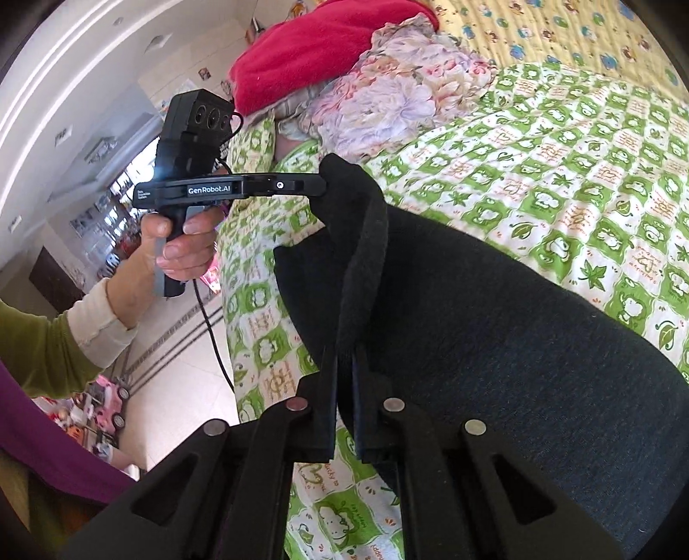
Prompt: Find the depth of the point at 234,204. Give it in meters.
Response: 0.555

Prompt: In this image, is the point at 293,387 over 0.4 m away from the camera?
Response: no

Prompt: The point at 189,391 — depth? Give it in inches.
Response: 60.7

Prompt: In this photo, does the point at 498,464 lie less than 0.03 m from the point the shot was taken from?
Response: no

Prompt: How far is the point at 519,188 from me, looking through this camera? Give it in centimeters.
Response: 21.4

